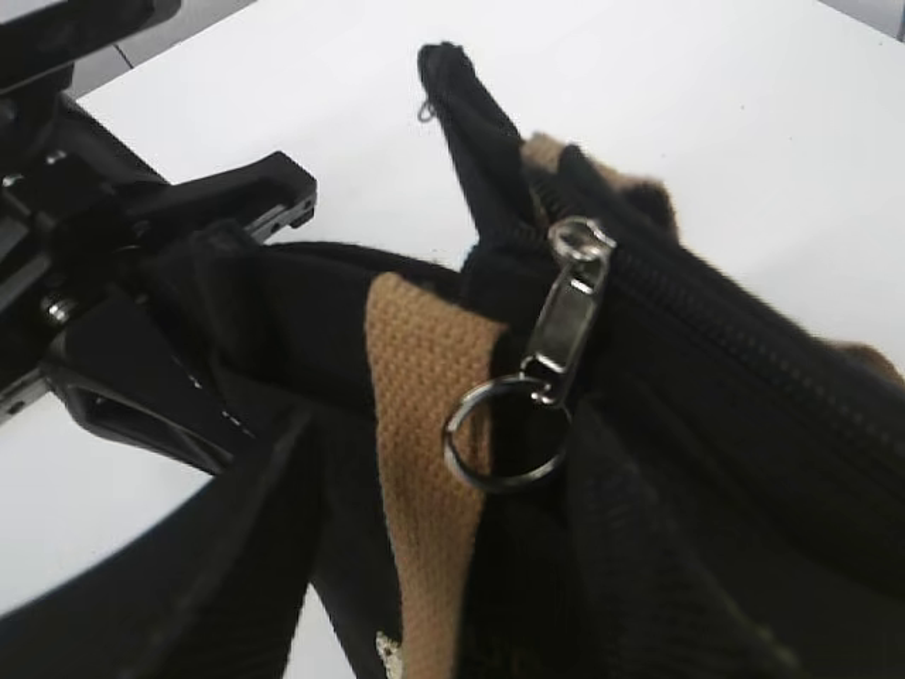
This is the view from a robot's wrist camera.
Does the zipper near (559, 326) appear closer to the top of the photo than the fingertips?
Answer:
yes
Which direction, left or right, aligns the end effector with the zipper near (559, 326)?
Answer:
right
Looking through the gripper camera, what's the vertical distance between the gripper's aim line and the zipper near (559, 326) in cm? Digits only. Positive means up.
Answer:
2.9
